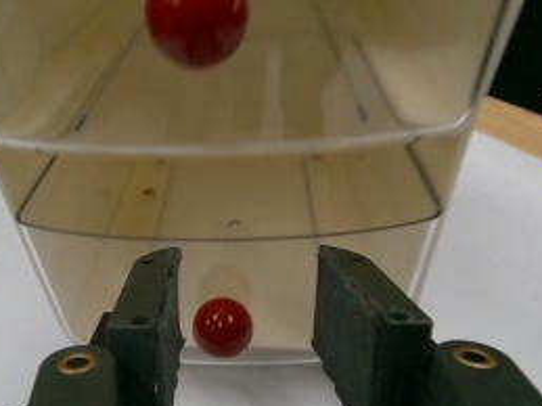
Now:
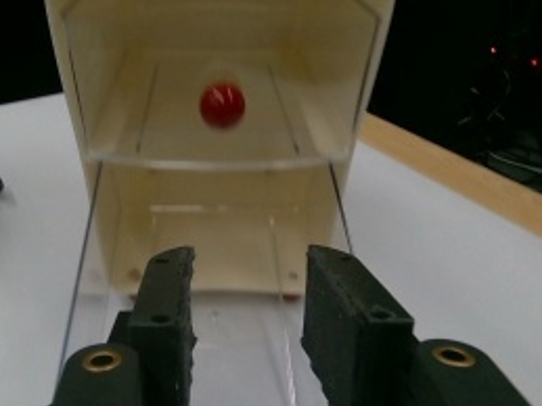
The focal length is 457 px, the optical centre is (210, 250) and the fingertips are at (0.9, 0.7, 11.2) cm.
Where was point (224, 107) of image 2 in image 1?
[189, 13]
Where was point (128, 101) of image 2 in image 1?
[89, 57]
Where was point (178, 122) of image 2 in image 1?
[160, 89]
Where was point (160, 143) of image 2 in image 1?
[124, 119]
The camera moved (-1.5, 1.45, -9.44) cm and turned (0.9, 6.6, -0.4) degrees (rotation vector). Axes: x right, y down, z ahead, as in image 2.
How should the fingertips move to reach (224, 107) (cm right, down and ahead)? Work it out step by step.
Same point in image 1: (189, 13)
Lens distortion: small
Without the rotation = (189, 13) rotated by (-0.9, -6.6, 0.4) degrees = (138, 19)
Shift in y = 19 - 107 = -88 px
Pixels from centre = 19 - 250 = -231 px
Depth = (focal length · move down - pixels from centre · move ahead) / shift = (457 · 1.45 - (-231) · (-9.44)) / (-88) = (662.65 - 2180.64) / (-88) = -1517.99 / (-88) = 17.2 cm
Right of the camera = (x - centre x) · depth / focal length = (224 - 210) · 17.2 / 457 = 0.5 cm
Down from the camera = (y - centre y) · depth / focal length = (107 - 250) · 17.2 / 457 = -5.4 cm
From the fingertips = (right, down, depth) - fingertips = (0.5, -5.4, 17.2) - (0.9, 0.7, 11.2) = (-0.4, -6.1, 6.0) cm
Between the fingers? no
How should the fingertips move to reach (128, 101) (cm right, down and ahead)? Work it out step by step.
Same point in image 1: (89, 57)
Lens distortion: small
Without the rotation = (89, 57) rotated by (-0.9, -6.6, 0.4) degrees = (33, 57)
Shift in x = 33 - 128 = -95 px
Pixels from centre = 33 - 210 = -177 px
Depth = (focal length · move right - pixels from centre · move ahead) / shift = (457 · (-1.5) - (-177) · (-9.44)) / (-95) = (-685.5 - 1670.88) / (-95) = -2356.38 / (-95) = 24.8 cm
Right of the camera = (x - centre x) · depth / focal length = (128 - 210) · 24.8 / 457 = -4.4 cm
Down from the camera = (y - centre y) · depth / focal length = (101 - 250) · 24.8 / 457 = -8.1 cm
From the fingertips = (right, down, depth) - fingertips = (-4.4, -8.1, 24.8) - (0.9, 0.7, 11.2) = (-5.3, -8.8, 13.6) cm
Between the fingers? no
